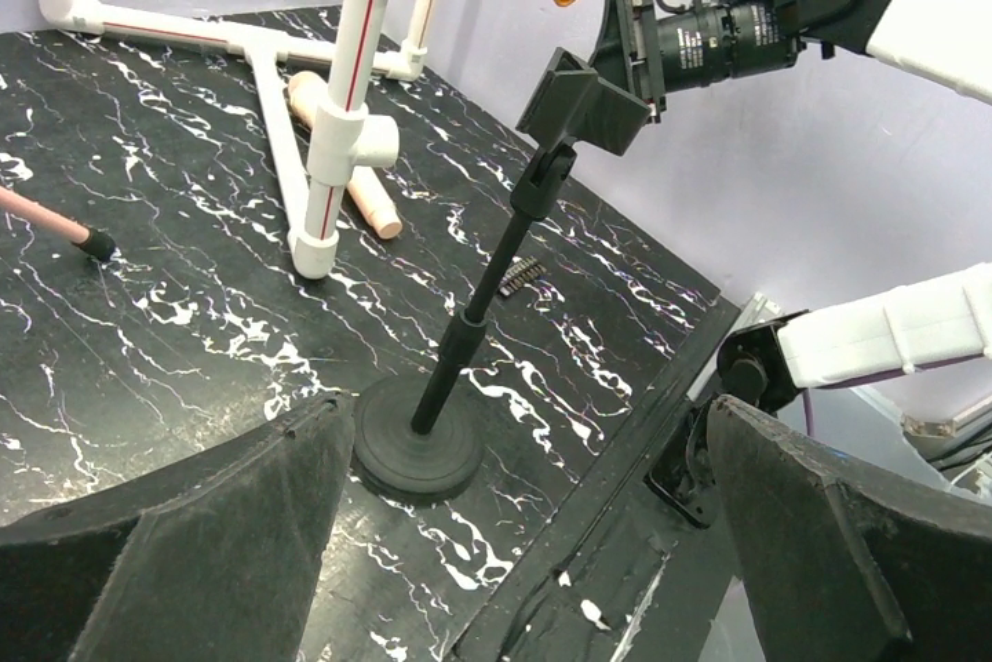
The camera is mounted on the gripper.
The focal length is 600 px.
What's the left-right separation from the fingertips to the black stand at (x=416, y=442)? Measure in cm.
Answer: left 8.8 centimetres
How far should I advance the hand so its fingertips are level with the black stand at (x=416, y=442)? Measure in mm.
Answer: about 143 millimetres
